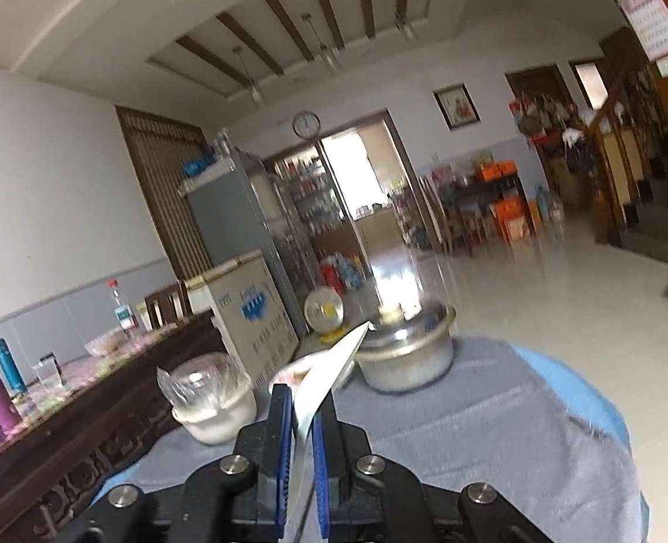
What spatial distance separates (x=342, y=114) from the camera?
4.52 metres

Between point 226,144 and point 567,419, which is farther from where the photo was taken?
point 226,144

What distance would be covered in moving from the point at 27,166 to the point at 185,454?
1.96 meters

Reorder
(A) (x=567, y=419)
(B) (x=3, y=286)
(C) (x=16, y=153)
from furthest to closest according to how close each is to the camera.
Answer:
(C) (x=16, y=153)
(B) (x=3, y=286)
(A) (x=567, y=419)

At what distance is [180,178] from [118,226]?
46.72 inches

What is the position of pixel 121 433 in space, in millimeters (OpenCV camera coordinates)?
(-465, 355, 634)

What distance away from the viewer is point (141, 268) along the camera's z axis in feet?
7.46

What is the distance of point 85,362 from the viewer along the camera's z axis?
3.325ft

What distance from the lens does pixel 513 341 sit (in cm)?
177.8

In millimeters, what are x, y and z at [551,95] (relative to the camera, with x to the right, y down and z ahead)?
(3137, -2539, 3987)

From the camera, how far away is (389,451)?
456 mm

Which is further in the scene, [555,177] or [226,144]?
[555,177]

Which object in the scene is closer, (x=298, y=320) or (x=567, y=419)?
(x=567, y=419)

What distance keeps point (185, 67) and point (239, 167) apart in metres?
1.16

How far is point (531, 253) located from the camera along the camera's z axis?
308.9 cm

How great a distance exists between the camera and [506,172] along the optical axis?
3656 mm

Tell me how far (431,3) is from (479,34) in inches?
55.64

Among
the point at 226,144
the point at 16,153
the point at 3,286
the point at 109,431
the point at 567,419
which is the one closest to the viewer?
the point at 567,419

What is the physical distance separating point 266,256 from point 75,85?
222.6cm

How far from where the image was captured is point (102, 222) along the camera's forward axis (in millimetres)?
2017

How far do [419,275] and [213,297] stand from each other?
2.57 metres

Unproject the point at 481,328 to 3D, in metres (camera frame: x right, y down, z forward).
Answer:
(0.930, 0.342, 2.102)

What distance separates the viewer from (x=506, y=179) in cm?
373.0
